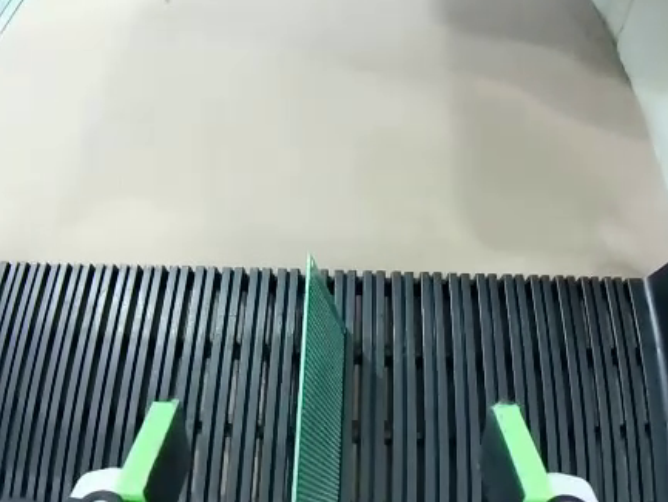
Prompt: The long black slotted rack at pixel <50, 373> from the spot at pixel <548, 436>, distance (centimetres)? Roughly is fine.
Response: 27 centimeters

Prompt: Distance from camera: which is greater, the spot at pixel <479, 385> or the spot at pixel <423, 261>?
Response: the spot at pixel <423, 261>

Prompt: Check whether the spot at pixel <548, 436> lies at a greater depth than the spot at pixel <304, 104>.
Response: no

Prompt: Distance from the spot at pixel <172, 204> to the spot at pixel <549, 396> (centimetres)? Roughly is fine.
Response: 26 centimeters

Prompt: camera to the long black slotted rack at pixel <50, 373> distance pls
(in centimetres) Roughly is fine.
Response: 28 centimeters

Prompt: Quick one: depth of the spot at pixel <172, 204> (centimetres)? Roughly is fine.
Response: 36 centimeters

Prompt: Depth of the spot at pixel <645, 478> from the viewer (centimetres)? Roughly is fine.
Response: 24 centimeters

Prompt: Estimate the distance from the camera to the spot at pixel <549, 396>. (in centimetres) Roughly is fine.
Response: 27 centimeters

